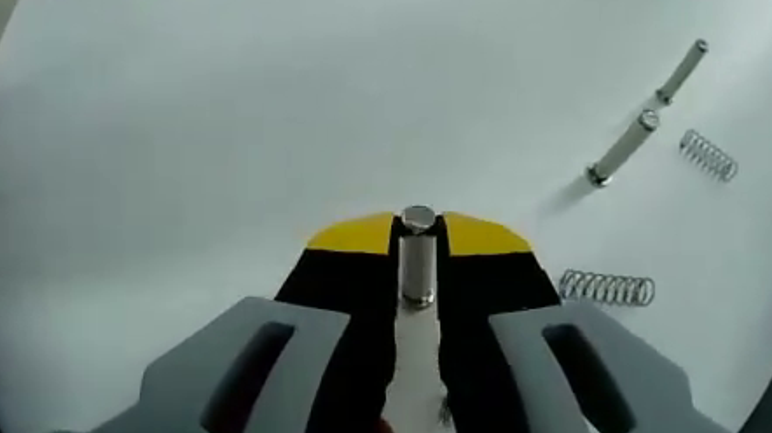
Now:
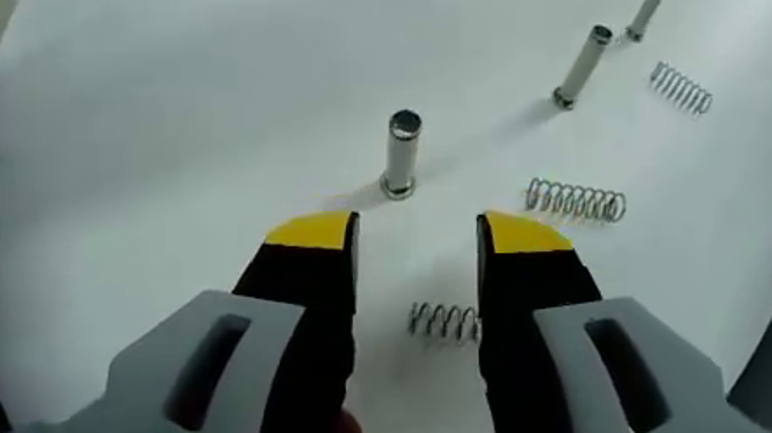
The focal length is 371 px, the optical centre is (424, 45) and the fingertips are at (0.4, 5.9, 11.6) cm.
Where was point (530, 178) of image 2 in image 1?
[564, 269]
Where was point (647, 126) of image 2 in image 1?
[675, 201]
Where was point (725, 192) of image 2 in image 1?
[743, 264]
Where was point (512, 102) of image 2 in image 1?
[544, 181]
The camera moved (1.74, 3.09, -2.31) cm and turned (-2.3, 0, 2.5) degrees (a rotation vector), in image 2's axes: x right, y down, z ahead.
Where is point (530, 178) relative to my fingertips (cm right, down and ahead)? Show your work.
In image 1: (564, 269)
Lens distortion: too large to triangulate
Depth: about 17.9 cm
Right of the camera: about 5.5 cm
Down from the camera: about 7.0 cm
From the fingertips = (right, down, depth) - fingertips = (5.5, 7.0, 17.9) - (0.4, 5.9, 11.6) = (5.1, 1.1, 6.3) cm
Is that point where the fingertips would close? no
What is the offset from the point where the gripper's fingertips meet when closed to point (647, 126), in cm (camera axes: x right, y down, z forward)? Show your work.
In image 1: (675, 201)
Lens distortion: too large to triangulate
Depth: about 20.6 cm
Right of the camera: about 14.5 cm
Down from the camera: about 5.3 cm
From the fingertips = (right, down, depth) - fingertips = (14.5, 5.3, 20.6) - (0.4, 5.9, 11.6) = (14.1, -0.6, 9.0) cm
Is that point where the fingertips would close? no
